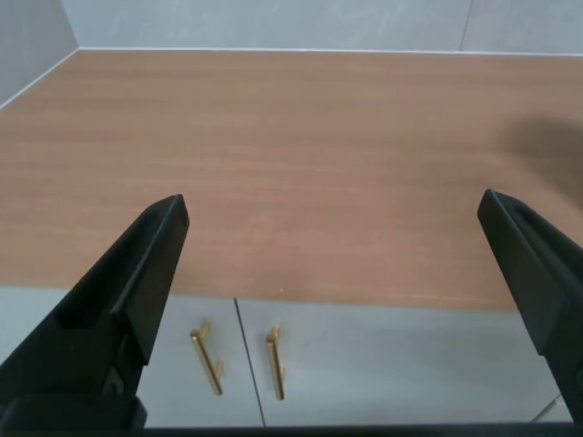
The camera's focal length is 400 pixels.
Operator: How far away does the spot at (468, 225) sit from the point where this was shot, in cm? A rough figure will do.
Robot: 44 cm.
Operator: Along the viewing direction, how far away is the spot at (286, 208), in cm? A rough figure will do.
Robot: 47 cm.
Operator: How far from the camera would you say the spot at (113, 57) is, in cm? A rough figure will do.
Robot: 81 cm.
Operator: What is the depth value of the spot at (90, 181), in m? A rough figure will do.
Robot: 0.51 m.
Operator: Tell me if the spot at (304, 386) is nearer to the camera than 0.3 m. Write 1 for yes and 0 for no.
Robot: 0
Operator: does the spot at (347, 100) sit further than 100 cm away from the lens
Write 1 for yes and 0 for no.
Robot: 0
